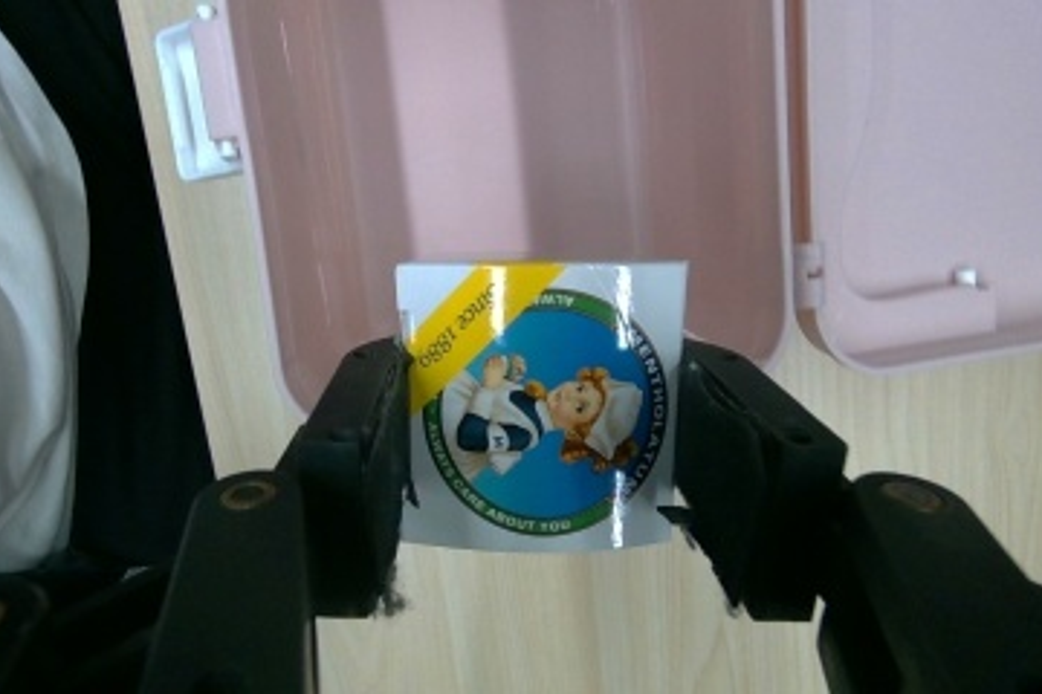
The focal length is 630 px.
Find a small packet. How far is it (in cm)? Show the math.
Position in the image: (545, 339)
Edges: (542, 264), (542, 550)
Size in pixels = 550 - 264 = 286 px
True size ≈ 4.5 cm
Depth = focal length · true size / size in pixels = 630 · 4.5 / 286 = 9.9 cm
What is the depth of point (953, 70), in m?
0.238
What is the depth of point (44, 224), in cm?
31.4
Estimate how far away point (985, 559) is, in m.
0.059
